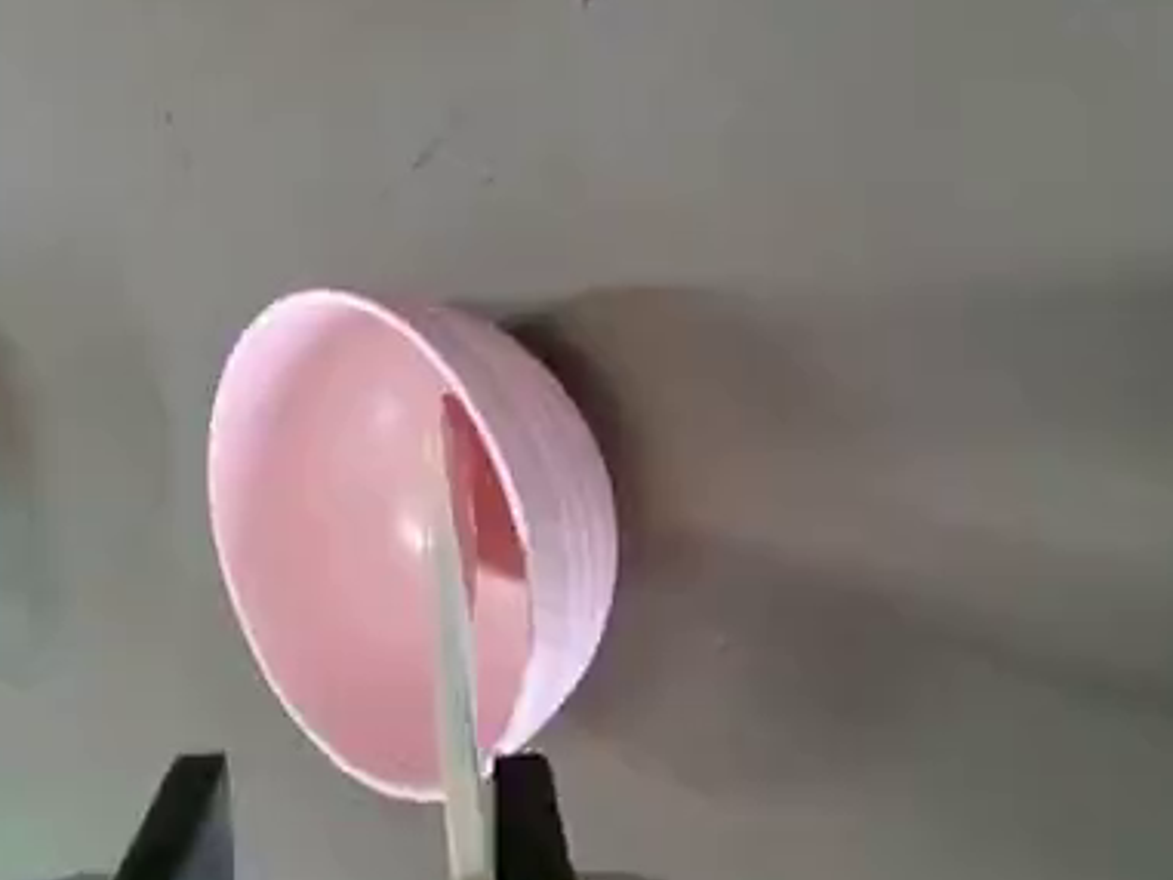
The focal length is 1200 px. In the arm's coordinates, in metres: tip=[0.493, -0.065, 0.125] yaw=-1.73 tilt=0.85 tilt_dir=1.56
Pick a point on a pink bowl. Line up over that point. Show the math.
Pink bowl: at (337, 380)
Spot straight below the gripper: (464, 753)
Offset right in the image ≈ -0.135 m
Offset up in the image ≈ 0.019 m
Image right, in the arm's axes = (cos(yaw), sin(yaw)) = (cos(-1.73), sin(-1.73)) = (-0.159, -0.987)
Image up, in the arm's axes = (-sin(yaw), cos(yaw)) = (0.987, -0.159)
Move = offset right × image right + offset up × image up = -0.135 × (-0.159, -0.987) + 0.019 × (0.987, -0.159) = (0.040, 0.130) m
Goal = tip + move = (0.493, -0.065) + (0.040, 0.130) = (0.533, 0.065) m
Length of the move = √(0.040² + 0.130²) = 0.136 m
Lined up before moving (within 0.02 m)? 0.136 ≥ 0.02, so no
